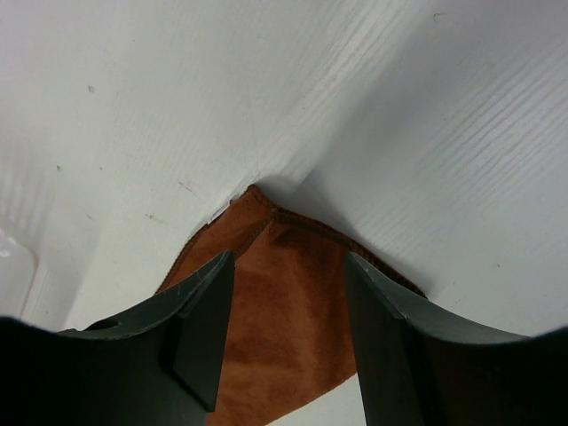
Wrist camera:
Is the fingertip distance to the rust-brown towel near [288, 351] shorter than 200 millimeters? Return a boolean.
true
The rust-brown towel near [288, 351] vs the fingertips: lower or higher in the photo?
lower
